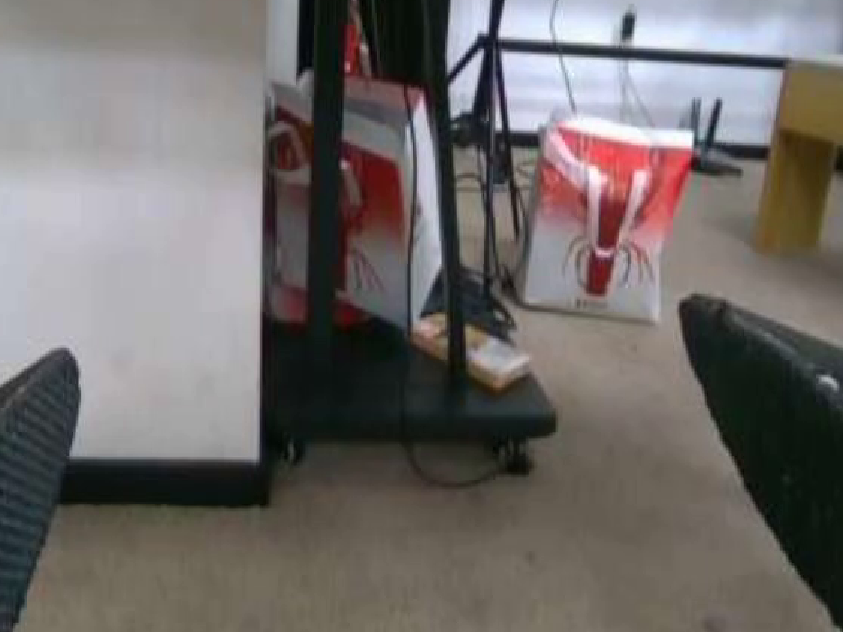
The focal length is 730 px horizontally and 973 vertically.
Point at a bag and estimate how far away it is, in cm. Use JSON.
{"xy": [610, 181], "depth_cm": 145.2}
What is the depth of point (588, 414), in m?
1.195
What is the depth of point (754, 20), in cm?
298.5
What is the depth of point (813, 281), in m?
1.835
